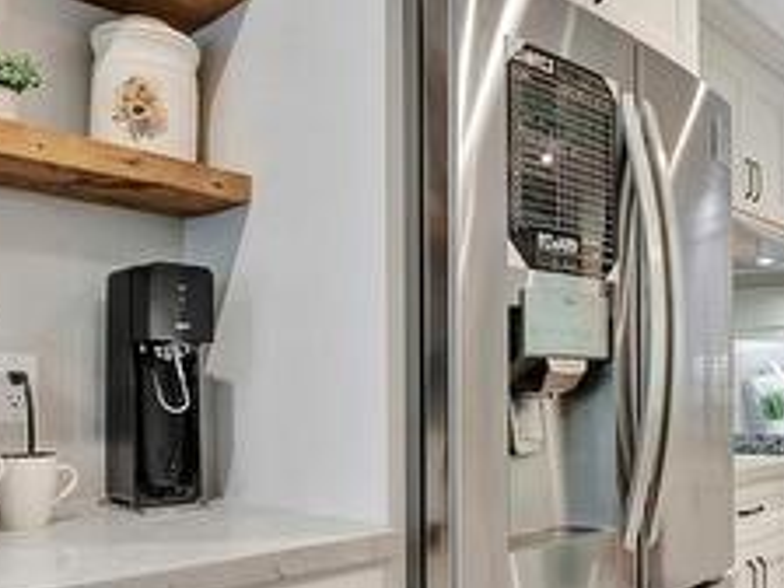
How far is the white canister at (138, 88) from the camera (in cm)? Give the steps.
Edges: (144, 17), (144, 151)
Actual size ~ 23.2 cm
Size in the image = 151 - 17 = 134 px
Focal length ~ 830 px
Depth = focal length * actual size / size in the image = 830 * 23.2 / 134 = 143.7 cm
